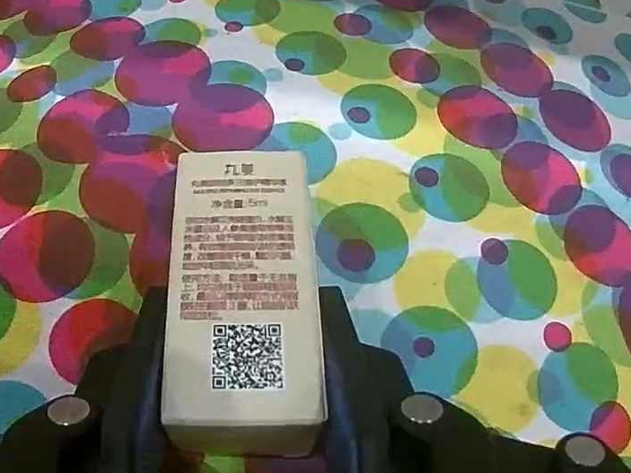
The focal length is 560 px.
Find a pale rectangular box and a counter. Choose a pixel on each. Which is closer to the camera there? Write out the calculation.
Pale rectangular box: pixel (242, 284), depth ≈ 10.3 cm
Counter: pixel (468, 114), depth ≈ 17.1 cm
Comparison: 10.3 < 17.1
Answer: pale rectangular box
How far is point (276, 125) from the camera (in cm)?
16.9
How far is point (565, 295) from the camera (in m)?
0.13
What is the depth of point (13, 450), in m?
0.07
